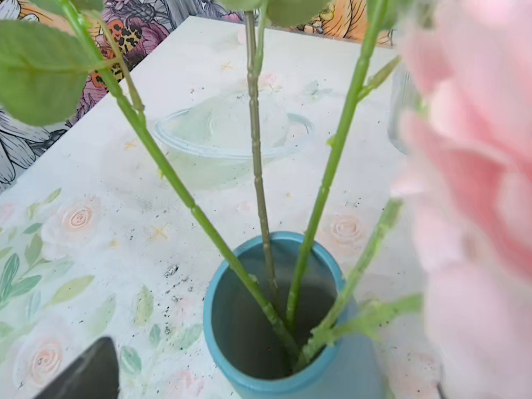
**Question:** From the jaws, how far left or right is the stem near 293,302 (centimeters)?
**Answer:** right by 0.7

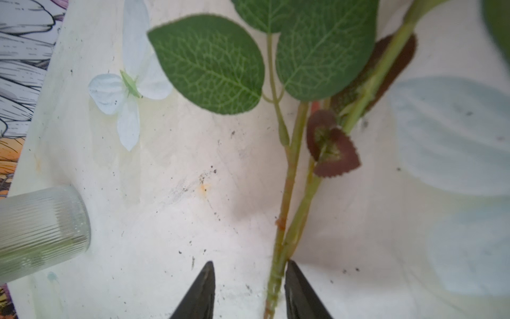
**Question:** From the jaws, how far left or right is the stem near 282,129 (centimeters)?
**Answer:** right by 1.7

